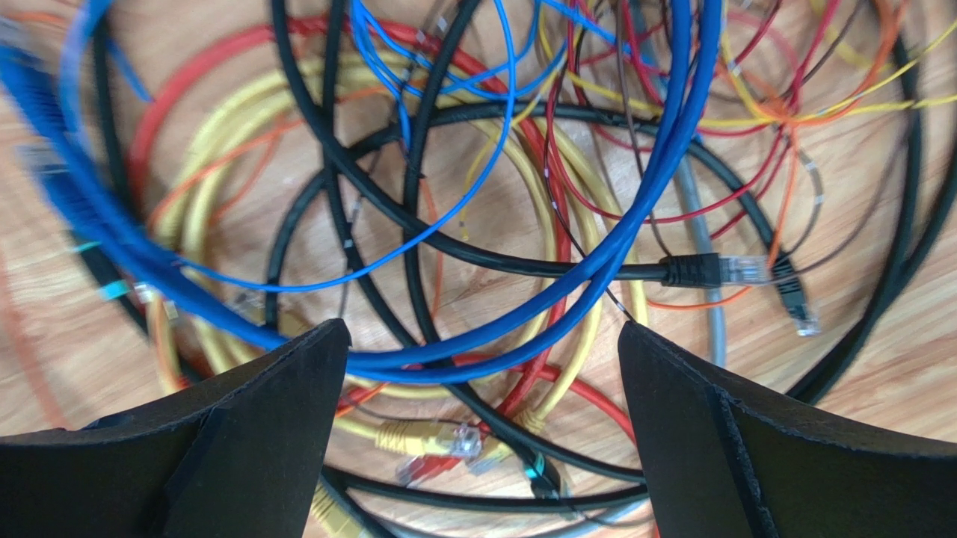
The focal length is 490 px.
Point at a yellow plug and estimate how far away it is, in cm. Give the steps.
Pixel: (413, 438)
Edge pixels: (376, 436), (481, 441)
Apparent size = sqrt((481 - 376)**2 + (441 - 436)**2) = 105 px
Actual size ~ 4.6 cm
Depth = focal length * actual size / apparent size = 490 * 4.6 / 105 = 21.5 cm
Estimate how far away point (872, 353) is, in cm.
23.2
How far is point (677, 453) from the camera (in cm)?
10.4
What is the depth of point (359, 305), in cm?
21.0
